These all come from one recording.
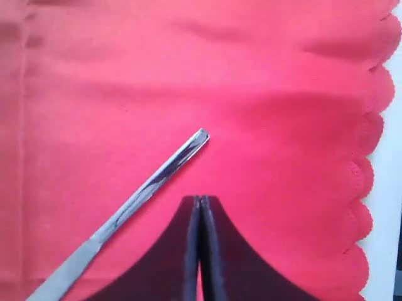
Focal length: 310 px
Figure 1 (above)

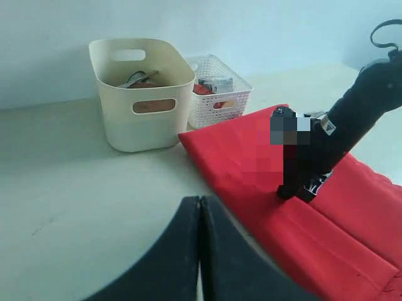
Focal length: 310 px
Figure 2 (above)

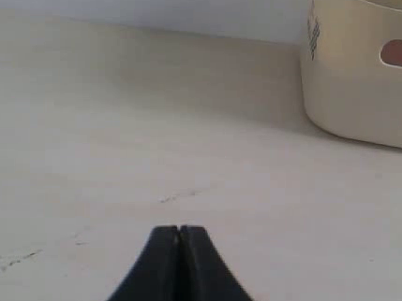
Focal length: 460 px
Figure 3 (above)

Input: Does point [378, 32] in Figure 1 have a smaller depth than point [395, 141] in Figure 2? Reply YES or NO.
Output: YES
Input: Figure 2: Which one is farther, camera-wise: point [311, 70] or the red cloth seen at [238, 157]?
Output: Point [311, 70]
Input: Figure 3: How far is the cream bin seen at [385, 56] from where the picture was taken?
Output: 439 millimetres
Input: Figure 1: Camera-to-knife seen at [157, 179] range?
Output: 215 millimetres
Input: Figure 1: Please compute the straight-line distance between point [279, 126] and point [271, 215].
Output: 65 millimetres
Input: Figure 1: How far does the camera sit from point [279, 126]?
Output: 220 millimetres
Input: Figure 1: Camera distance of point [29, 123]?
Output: 204 millimetres
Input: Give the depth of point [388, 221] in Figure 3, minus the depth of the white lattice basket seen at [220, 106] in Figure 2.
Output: -272 millimetres
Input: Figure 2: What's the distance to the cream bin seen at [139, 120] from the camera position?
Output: 544 millimetres
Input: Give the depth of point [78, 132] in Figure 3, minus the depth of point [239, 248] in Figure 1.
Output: 366 millimetres
